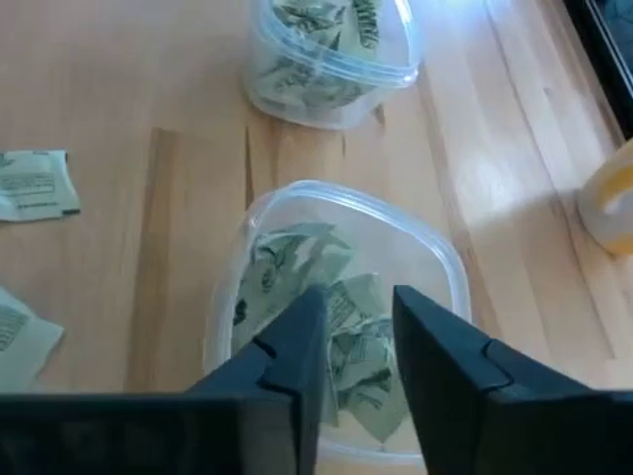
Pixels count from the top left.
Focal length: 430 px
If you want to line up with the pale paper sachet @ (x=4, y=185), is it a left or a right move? Left.
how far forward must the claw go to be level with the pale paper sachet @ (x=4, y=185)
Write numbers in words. Two inches.
